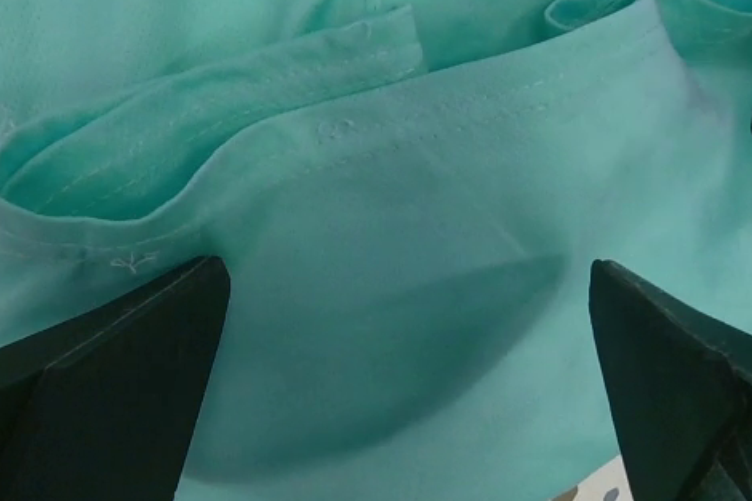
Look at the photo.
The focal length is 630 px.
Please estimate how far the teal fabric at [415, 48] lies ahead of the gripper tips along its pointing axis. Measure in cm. The teal fabric at [415, 48] is 4.6 centimeters ahead.
